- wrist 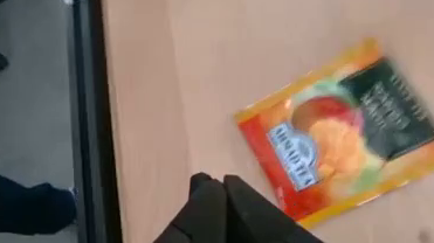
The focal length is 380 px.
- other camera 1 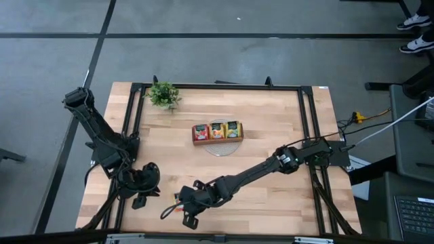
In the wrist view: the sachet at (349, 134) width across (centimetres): 7.7
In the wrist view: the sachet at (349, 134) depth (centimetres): 17.7
